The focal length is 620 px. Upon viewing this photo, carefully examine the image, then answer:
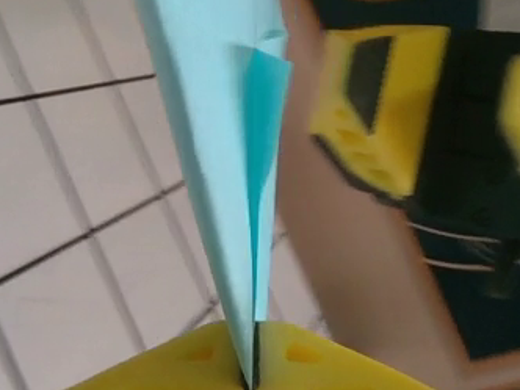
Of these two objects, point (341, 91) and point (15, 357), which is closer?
point (341, 91)

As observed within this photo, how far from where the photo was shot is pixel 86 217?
42.1cm

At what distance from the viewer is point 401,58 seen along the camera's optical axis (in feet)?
0.602

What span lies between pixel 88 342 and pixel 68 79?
0.190 meters

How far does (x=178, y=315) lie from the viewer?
1.558 feet

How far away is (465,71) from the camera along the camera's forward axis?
0.215 m

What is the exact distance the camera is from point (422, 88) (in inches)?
7.81

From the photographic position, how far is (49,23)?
17.79 inches

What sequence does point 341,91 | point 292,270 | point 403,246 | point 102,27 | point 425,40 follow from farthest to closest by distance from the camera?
point 403,246 > point 292,270 > point 102,27 > point 425,40 > point 341,91

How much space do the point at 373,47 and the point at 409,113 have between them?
0.108ft

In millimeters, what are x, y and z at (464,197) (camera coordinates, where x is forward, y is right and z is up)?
(212, 69, -1)

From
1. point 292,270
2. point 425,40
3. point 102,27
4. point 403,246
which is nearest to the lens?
point 425,40

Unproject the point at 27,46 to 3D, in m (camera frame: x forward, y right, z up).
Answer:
(0.421, -0.163, 0.104)

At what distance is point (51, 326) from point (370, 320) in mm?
493

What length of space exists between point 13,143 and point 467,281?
0.540 meters

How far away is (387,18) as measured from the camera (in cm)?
68.5

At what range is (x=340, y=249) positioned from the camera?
2.523 feet

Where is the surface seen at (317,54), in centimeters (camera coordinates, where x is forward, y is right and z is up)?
(71.9, 6.7, 16.6)

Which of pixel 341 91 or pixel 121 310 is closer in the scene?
pixel 341 91

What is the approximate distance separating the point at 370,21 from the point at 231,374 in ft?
2.185

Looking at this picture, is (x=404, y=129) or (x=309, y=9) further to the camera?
(x=309, y=9)

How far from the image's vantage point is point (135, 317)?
1.420 ft
